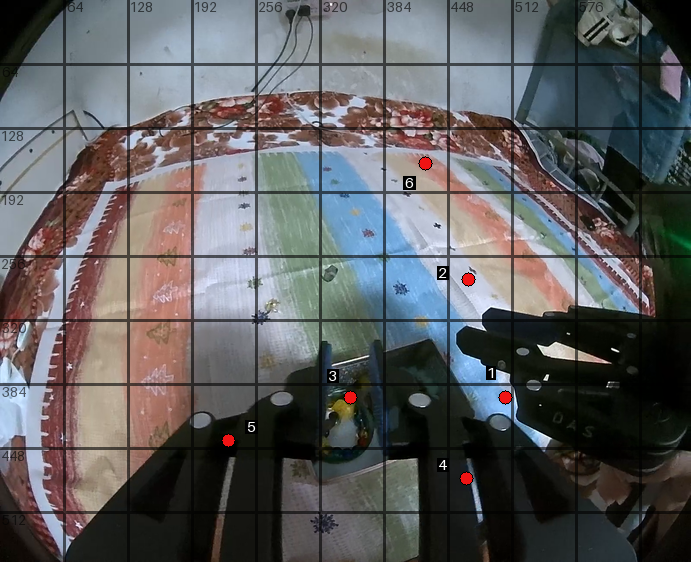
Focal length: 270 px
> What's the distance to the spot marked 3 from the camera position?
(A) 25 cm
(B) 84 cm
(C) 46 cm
A
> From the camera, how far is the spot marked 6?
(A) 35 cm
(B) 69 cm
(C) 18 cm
B
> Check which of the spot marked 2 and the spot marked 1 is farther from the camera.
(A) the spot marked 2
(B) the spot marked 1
A
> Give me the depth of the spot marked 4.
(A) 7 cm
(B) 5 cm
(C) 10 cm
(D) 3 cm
B
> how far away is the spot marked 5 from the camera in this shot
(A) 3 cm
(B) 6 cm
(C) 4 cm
B
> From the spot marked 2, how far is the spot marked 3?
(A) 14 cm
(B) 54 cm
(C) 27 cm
C
